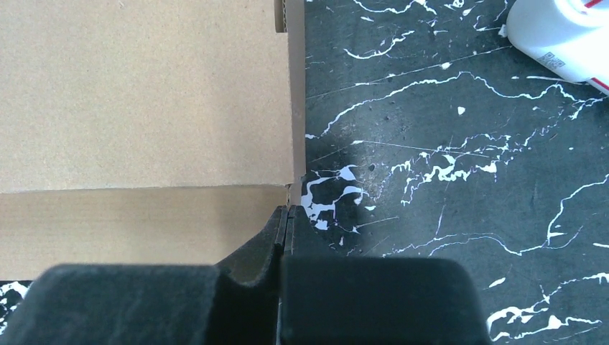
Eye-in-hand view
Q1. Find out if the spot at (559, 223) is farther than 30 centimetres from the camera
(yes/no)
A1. no

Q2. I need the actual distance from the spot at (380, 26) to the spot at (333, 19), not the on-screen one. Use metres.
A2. roughly 0.027 metres

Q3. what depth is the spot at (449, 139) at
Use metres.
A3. roughly 0.178 metres

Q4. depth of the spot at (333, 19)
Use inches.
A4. roughly 7.1 inches

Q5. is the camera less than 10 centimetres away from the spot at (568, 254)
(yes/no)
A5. no

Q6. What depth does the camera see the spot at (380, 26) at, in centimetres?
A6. roughly 17.8 centimetres

